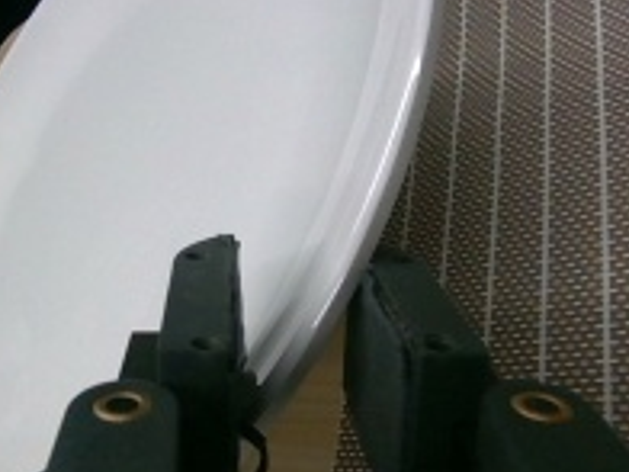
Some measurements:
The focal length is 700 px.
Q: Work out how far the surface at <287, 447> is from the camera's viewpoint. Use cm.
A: about 18.2 cm
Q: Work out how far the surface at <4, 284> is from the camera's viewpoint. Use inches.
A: about 8.3 in
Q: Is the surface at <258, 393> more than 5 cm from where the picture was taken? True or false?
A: true
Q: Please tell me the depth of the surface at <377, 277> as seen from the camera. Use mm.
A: about 87 mm
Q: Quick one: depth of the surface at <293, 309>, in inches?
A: about 3.5 in
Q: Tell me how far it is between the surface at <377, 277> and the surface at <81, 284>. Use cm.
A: about 13.2 cm
